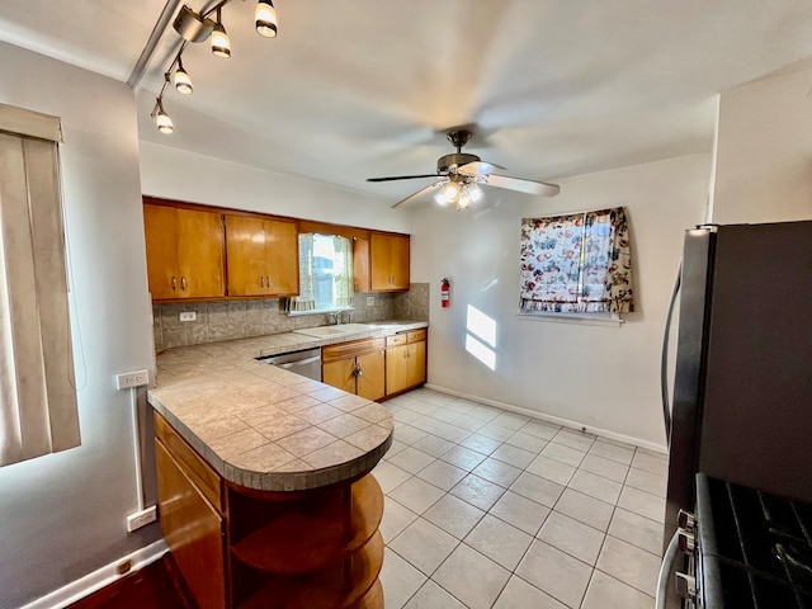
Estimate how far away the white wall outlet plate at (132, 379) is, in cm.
168.9
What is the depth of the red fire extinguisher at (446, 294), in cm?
417.2
